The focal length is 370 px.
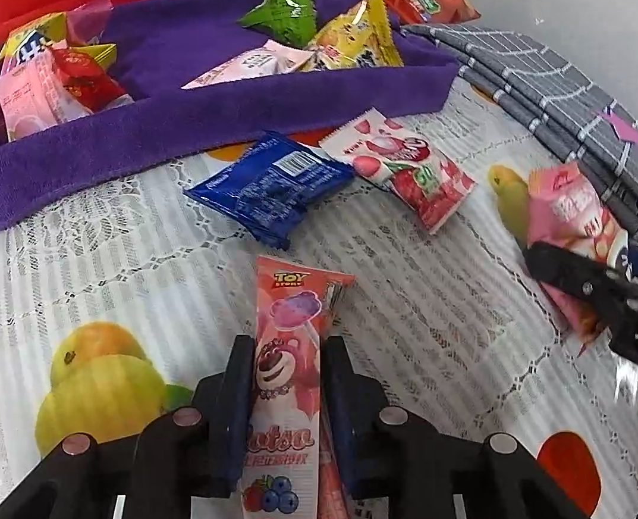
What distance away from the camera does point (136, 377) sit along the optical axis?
11.2cm

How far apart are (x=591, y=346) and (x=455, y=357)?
0.308 ft

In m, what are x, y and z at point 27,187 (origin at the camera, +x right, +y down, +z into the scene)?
(-0.137, -0.034, 0.130)

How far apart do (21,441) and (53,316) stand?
54mm

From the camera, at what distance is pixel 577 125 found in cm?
23.6

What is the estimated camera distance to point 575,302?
0.140 metres

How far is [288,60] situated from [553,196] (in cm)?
18.1

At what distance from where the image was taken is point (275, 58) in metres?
0.206

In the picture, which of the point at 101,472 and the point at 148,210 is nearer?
the point at 101,472

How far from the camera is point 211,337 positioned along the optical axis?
12.7 centimetres

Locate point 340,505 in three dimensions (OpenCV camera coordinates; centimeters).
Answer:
(0.7, 6.3, 7.8)

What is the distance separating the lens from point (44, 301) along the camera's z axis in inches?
4.71

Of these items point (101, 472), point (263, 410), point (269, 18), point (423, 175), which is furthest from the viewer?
point (269, 18)

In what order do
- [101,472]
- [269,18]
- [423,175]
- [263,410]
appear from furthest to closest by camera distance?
[269,18] → [423,175] → [263,410] → [101,472]

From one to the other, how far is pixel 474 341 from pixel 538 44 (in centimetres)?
49.8

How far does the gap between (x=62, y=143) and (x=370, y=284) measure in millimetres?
153

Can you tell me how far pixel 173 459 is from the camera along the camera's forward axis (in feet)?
0.199

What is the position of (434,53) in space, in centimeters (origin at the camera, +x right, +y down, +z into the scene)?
(8.8, -15.0, 22.8)

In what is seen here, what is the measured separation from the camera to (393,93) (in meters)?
0.213

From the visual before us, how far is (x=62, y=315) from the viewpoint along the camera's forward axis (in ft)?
0.390

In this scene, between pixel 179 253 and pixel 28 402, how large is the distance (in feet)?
0.293

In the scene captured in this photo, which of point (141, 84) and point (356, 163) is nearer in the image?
point (356, 163)

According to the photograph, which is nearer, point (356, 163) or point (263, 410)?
point (263, 410)
